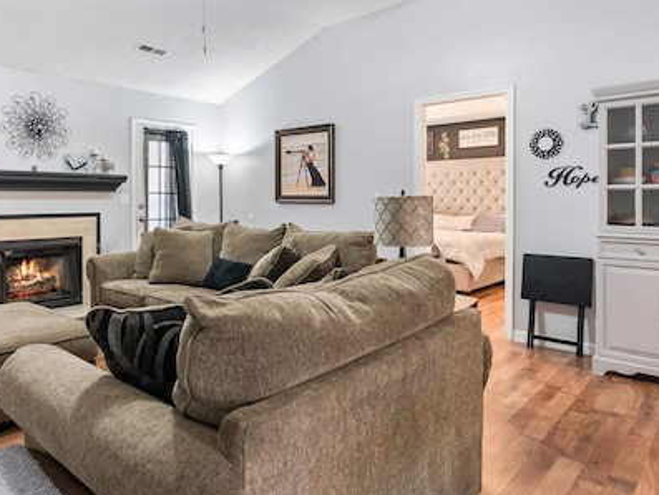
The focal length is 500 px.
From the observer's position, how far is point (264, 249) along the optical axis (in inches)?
145

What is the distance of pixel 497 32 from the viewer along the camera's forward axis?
4.03m

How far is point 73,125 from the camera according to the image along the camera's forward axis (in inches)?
184

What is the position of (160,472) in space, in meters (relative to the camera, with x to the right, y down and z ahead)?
(-0.30, 0.39, 0.87)

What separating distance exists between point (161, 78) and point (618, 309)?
4590 mm

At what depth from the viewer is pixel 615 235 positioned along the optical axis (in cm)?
344

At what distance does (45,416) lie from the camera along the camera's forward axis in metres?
1.12

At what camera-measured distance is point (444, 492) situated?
163cm

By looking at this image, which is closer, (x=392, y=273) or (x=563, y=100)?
(x=392, y=273)

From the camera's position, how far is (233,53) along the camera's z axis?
501cm

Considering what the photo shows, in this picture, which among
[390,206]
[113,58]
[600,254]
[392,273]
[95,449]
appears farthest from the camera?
[113,58]

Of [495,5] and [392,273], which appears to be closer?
[392,273]

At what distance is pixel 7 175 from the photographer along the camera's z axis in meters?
4.06

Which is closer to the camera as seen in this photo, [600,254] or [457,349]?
[457,349]

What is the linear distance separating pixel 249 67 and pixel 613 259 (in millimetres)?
3941

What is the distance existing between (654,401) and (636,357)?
34cm

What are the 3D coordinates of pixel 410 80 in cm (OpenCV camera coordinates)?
(72, -153, 451)

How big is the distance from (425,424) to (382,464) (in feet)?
0.76

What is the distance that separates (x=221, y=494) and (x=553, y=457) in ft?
6.57

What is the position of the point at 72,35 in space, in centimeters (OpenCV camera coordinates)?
(-226, -185, 396)

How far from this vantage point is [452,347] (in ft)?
5.26

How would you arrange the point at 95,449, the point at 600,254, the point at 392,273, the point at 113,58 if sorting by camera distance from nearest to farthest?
the point at 95,449, the point at 392,273, the point at 600,254, the point at 113,58

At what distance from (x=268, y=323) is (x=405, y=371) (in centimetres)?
50
